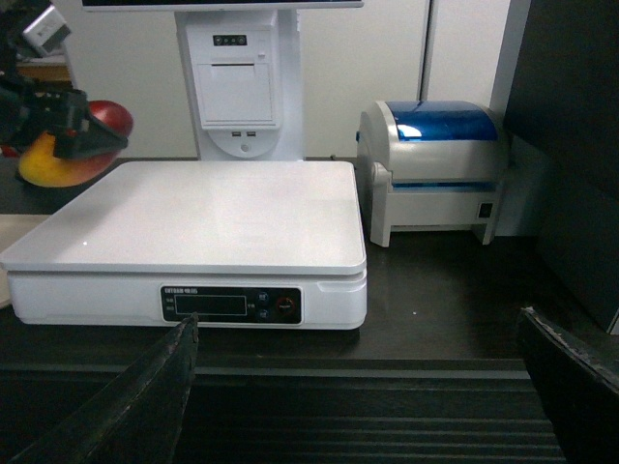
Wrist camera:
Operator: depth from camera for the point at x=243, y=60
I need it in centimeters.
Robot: ~56.0 centimeters
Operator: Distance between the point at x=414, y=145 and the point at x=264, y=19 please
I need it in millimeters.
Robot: ~276 millimeters
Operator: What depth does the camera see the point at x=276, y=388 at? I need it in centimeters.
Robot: ~38.1 centimeters
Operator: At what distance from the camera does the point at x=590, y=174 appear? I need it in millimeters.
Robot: ~338 millimeters
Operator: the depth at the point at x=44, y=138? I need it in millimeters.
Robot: ~322 millimeters
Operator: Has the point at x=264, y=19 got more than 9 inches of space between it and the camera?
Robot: Yep
